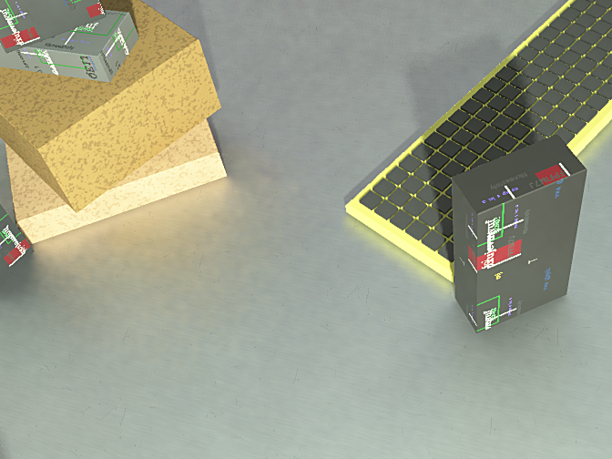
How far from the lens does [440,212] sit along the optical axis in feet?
2.536

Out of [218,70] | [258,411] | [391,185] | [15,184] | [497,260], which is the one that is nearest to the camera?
[497,260]

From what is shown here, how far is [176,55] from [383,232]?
0.256 meters

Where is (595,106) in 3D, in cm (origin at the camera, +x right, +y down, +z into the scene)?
(28.3, -12.1, 81.7)

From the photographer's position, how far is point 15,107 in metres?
0.779

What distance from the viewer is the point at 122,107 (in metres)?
0.779

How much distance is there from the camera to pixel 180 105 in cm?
82.8

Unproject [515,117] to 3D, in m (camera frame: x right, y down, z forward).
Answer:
(0.207, -0.111, 0.825)

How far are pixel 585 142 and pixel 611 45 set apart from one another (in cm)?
13.3

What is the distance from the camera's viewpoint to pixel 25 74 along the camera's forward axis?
80.6cm

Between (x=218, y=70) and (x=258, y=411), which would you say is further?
(x=218, y=70)

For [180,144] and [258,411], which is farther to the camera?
[180,144]

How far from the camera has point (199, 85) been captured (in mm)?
831

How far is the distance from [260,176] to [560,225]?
33.1 centimetres

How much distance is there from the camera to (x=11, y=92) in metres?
0.793

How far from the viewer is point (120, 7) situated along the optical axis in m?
0.846

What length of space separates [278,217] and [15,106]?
26.5 centimetres
